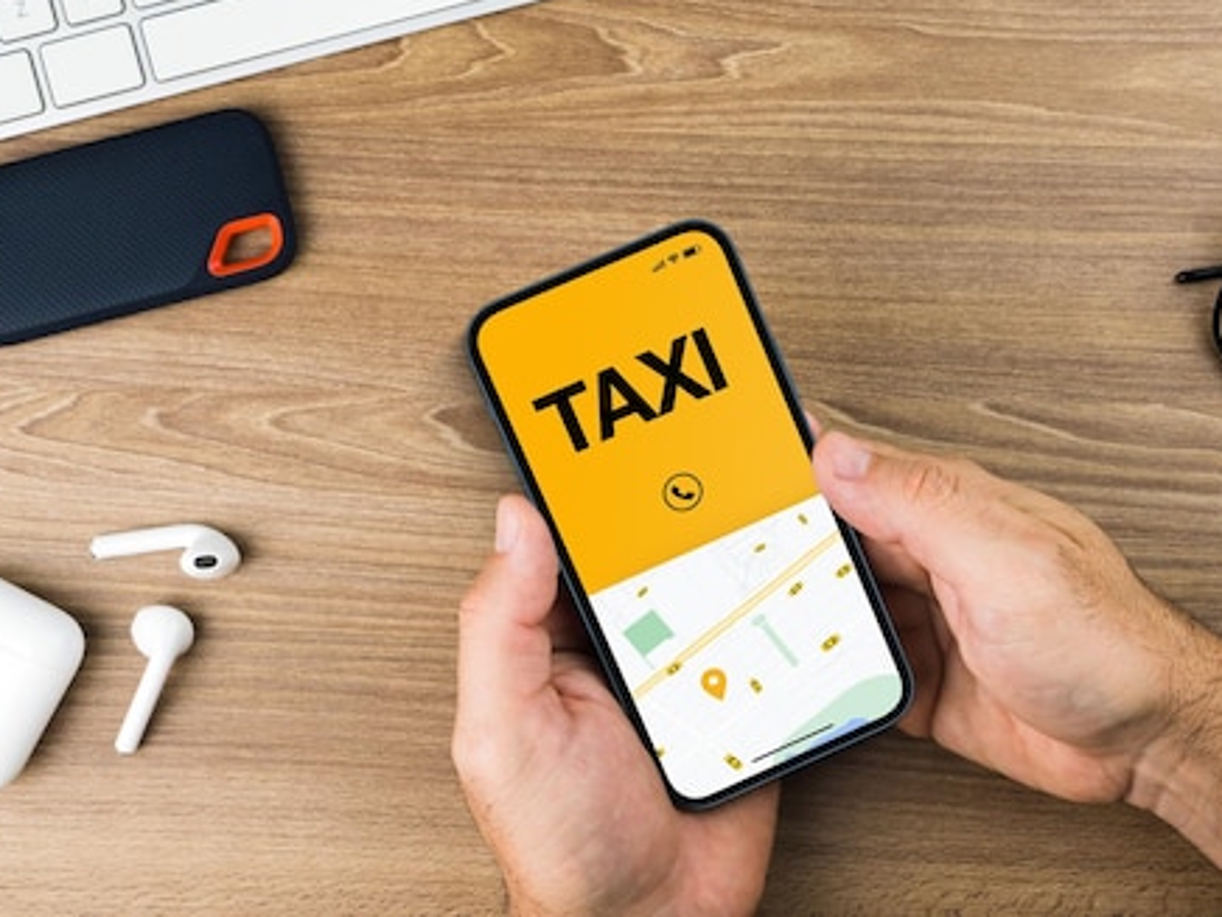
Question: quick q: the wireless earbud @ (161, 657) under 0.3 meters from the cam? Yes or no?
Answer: No

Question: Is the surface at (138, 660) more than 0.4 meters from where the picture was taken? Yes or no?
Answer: Yes

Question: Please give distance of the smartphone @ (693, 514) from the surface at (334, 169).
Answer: 0.139 meters

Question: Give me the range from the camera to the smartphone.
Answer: 0.689 meters

